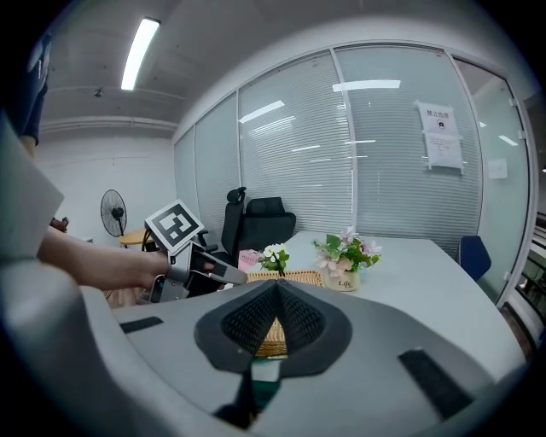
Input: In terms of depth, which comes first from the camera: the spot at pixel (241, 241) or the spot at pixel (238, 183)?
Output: spot at pixel (241, 241)
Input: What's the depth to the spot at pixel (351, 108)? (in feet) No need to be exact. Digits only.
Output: 2
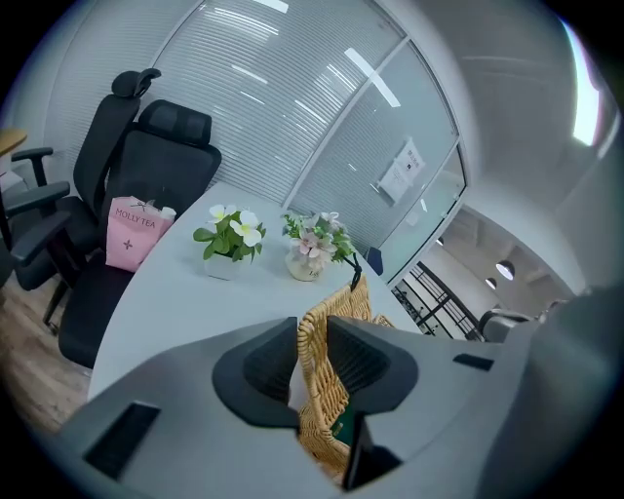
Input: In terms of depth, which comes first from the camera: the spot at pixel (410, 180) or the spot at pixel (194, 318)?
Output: spot at pixel (194, 318)
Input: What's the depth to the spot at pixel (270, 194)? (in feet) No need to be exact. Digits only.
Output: 3
